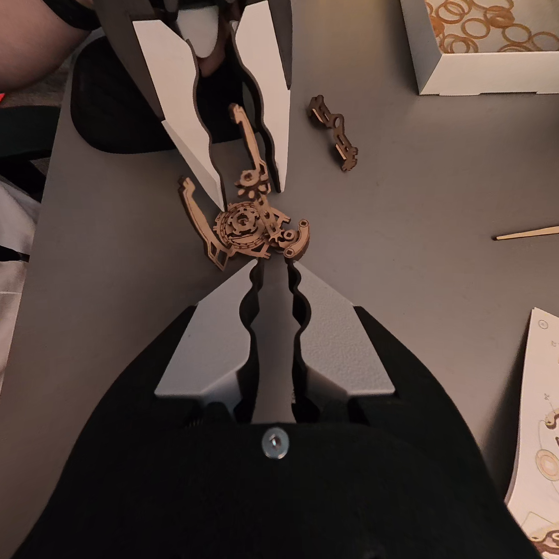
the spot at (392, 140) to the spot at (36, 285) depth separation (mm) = 32
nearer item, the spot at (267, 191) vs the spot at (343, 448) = spot at (343, 448)
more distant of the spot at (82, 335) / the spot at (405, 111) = spot at (405, 111)
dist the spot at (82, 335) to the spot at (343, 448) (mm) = 198
